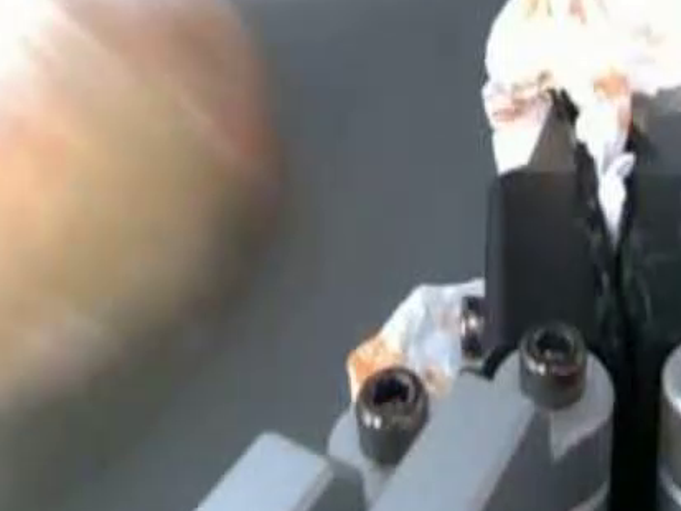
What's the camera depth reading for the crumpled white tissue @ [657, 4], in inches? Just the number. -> 5
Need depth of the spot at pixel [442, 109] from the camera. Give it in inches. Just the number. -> 7
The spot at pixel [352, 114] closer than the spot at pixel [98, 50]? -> no
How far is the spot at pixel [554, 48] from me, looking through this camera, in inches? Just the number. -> 5
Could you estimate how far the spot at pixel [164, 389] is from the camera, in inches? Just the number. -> 6
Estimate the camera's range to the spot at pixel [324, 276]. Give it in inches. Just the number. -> 6
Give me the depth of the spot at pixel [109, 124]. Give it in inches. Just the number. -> 5
